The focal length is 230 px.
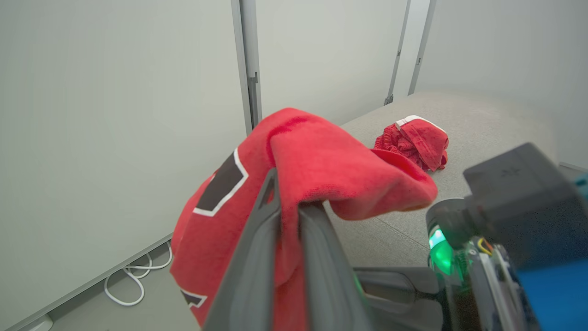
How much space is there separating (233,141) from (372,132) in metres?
0.436

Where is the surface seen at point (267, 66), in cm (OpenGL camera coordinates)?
(-8.7, 32.3, -71.8)

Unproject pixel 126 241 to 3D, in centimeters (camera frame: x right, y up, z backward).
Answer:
(-45.7, -20.8, -60.8)

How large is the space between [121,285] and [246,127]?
1.955 ft

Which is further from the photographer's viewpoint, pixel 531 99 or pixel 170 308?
pixel 531 99

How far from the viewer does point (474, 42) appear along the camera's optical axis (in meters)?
1.022

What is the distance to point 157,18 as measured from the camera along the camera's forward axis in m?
0.469

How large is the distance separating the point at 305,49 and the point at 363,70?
0.449 m

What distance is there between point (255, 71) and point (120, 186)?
0.488 m

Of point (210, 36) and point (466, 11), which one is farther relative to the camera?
point (466, 11)

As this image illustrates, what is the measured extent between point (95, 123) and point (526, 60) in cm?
154.4

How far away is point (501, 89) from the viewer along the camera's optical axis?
40.06 inches

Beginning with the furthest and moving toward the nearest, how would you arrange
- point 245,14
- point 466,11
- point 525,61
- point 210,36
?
point 466,11 > point 525,61 > point 245,14 > point 210,36

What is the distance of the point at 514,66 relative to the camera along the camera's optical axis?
3.117ft

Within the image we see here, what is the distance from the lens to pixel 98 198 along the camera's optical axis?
51.9 cm

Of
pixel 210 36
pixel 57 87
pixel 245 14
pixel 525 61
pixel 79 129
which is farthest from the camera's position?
pixel 525 61

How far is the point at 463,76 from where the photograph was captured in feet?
3.659

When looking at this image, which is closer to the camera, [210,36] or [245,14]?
[210,36]

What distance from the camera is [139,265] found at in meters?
0.689

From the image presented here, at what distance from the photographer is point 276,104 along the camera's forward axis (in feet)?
2.667

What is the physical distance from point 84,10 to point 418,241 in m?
0.711

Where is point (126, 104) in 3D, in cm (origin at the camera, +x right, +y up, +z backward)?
(-37.4, 13.6, -48.9)

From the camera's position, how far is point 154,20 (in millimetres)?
465
